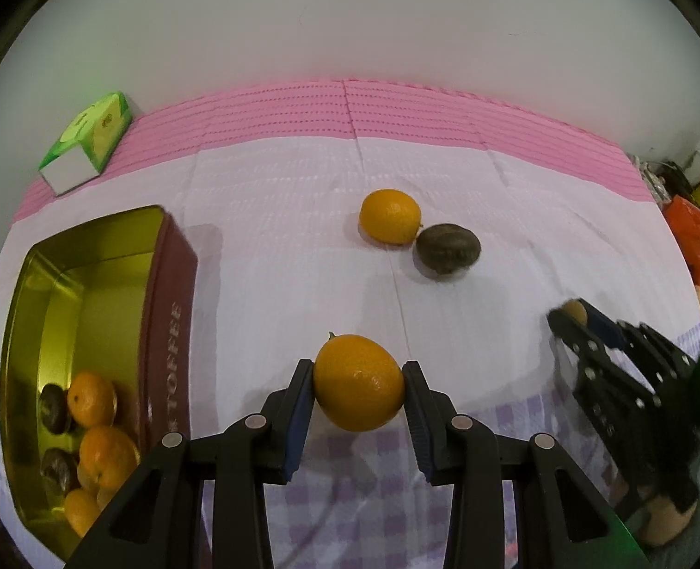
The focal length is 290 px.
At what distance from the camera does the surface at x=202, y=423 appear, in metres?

0.131 m

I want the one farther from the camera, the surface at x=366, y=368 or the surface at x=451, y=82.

the surface at x=451, y=82

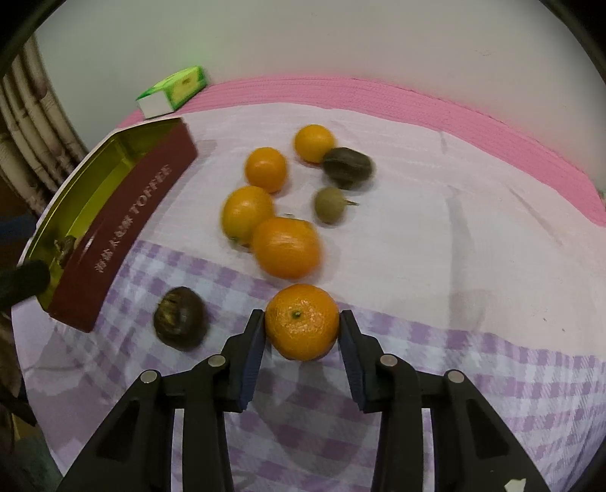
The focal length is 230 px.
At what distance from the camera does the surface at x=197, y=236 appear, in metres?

0.170 m

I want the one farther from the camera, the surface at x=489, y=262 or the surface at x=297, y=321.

the surface at x=489, y=262

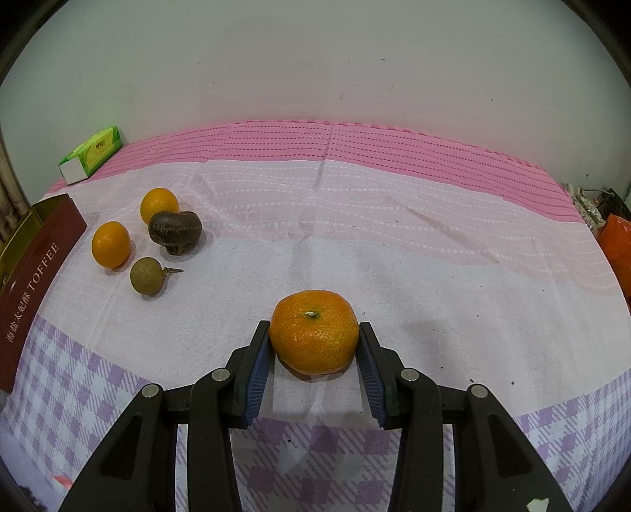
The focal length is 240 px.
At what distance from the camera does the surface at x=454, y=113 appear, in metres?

0.289 m

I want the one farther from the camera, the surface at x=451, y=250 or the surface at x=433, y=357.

the surface at x=451, y=250

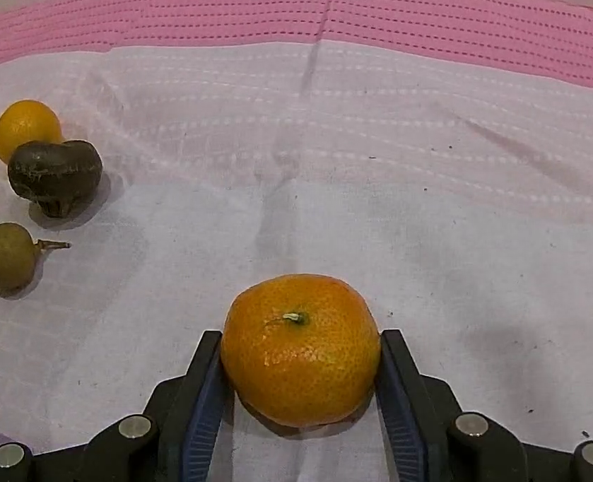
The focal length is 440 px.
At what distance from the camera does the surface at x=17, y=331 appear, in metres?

0.133 m

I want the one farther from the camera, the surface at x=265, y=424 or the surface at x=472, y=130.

the surface at x=472, y=130

